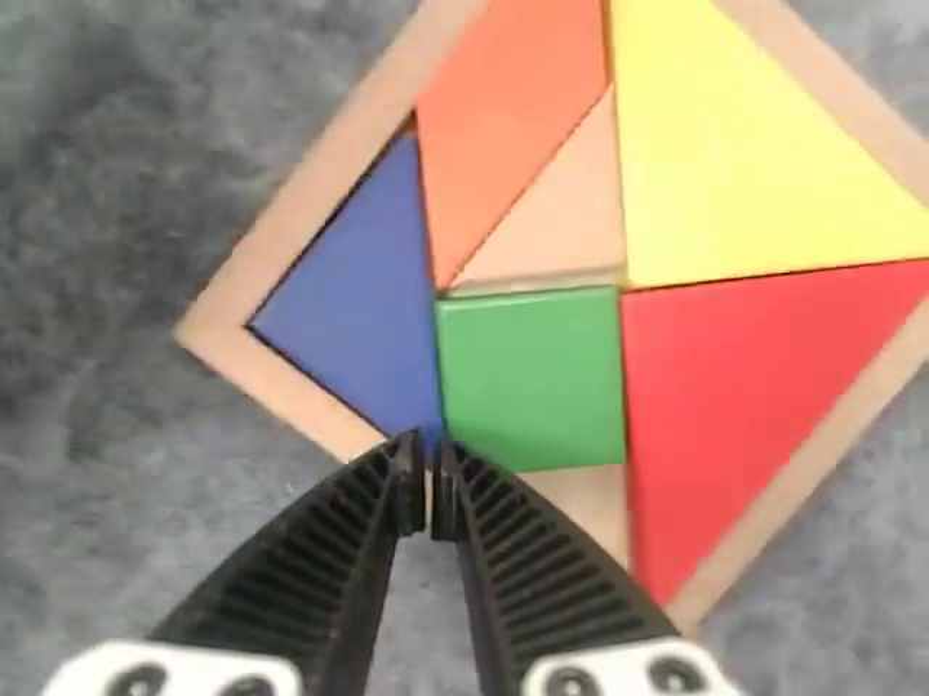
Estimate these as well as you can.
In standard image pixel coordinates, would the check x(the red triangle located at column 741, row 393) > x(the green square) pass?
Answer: yes
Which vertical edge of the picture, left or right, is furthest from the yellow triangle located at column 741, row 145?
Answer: left
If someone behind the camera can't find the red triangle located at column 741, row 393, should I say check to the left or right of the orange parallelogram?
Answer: right
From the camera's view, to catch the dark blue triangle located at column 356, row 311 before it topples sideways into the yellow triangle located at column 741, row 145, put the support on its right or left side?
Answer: right
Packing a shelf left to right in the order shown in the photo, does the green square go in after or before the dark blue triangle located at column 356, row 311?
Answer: after
